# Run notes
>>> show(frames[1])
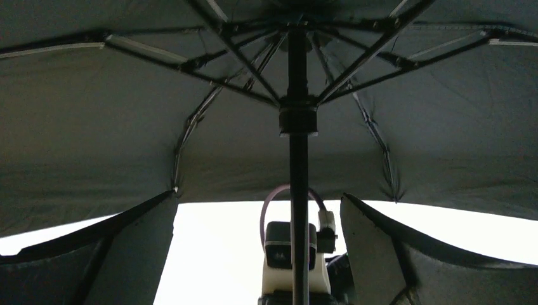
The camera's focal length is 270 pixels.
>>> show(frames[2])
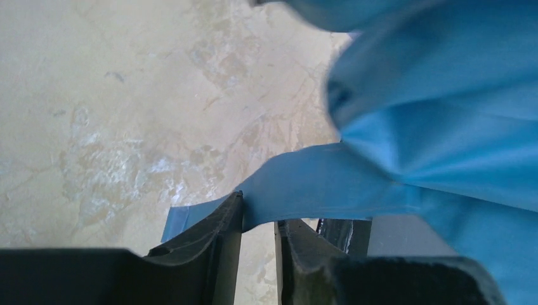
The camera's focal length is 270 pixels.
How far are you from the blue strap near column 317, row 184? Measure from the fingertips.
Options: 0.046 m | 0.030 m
0.046 m
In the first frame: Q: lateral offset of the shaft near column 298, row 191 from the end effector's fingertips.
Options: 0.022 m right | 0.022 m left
0.022 m right
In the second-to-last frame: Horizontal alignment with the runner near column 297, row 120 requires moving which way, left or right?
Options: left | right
right
